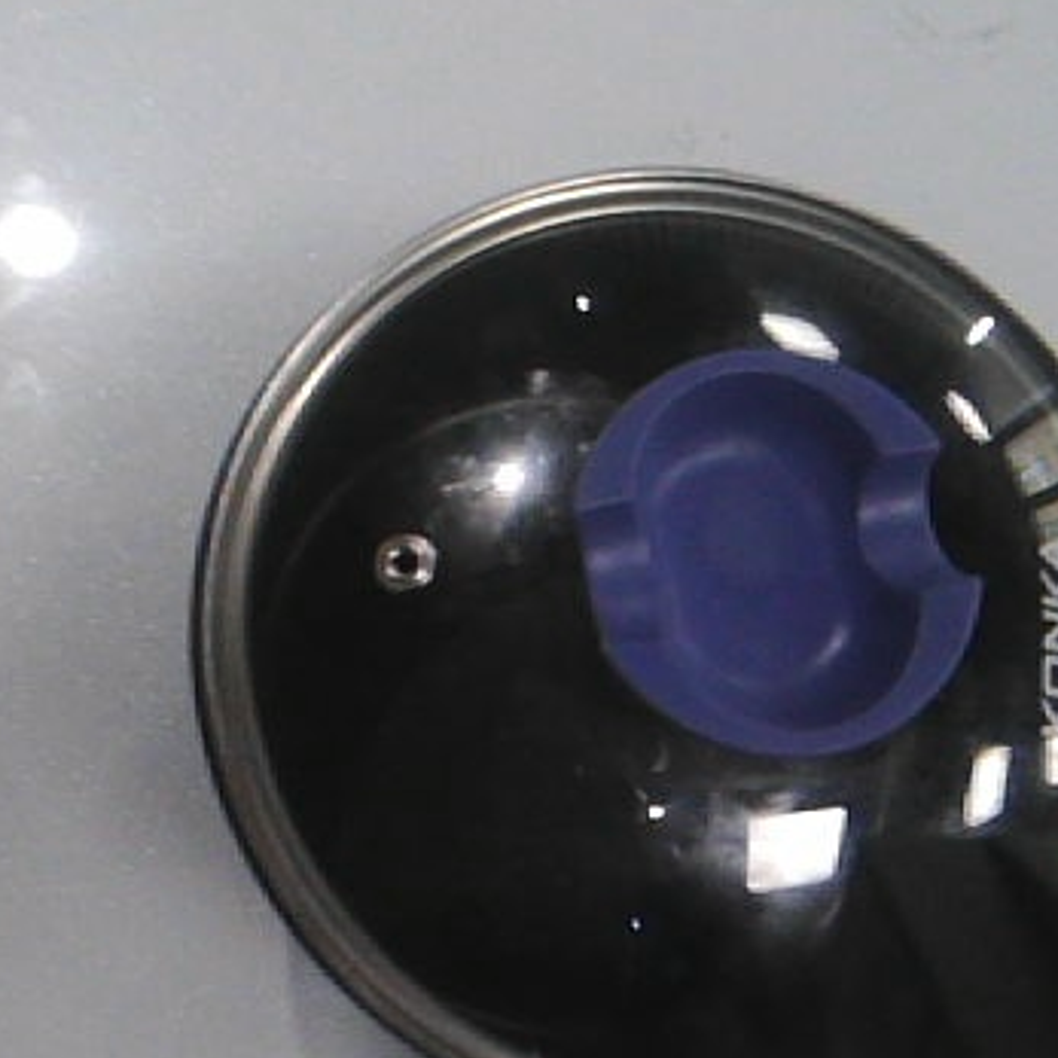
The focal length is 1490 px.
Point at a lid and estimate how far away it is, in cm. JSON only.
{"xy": [684, 629], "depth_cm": 21.7}
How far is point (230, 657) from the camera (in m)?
0.254
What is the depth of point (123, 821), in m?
0.335
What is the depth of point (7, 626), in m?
0.344
